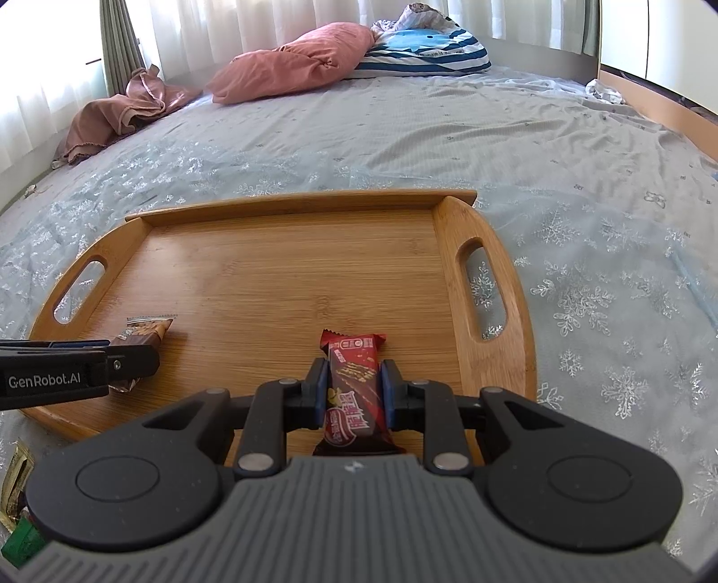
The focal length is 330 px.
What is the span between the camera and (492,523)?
0.128 ft

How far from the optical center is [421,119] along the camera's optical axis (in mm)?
550

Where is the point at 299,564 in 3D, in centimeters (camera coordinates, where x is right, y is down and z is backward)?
(-0.8, 3.8, -3.3)

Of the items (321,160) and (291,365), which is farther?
(321,160)

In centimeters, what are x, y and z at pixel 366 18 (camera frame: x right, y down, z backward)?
(5.2, -118.4, -113.8)

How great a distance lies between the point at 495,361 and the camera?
159mm

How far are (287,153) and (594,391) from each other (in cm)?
46.7

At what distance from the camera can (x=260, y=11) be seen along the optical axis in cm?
111.1

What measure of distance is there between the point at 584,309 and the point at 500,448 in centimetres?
18.9

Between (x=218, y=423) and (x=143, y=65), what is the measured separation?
1.93 m

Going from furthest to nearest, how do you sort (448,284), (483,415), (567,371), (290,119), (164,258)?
(290,119) → (164,258) → (448,284) → (567,371) → (483,415)

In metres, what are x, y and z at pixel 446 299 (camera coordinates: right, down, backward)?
(0.060, 0.009, -0.216)

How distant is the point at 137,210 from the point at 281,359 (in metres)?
0.34

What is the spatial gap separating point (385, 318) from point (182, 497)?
0.17m

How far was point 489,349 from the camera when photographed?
0.17 m

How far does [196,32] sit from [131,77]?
39.0 centimetres

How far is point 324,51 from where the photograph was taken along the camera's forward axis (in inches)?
32.37

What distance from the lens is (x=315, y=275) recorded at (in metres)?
0.24

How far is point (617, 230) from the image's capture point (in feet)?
0.86

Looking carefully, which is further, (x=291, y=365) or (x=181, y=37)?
(x=181, y=37)

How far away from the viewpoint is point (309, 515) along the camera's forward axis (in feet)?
0.14

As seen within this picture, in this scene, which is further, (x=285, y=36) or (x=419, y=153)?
(x=285, y=36)

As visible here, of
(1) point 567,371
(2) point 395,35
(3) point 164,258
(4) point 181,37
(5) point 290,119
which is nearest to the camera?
(1) point 567,371
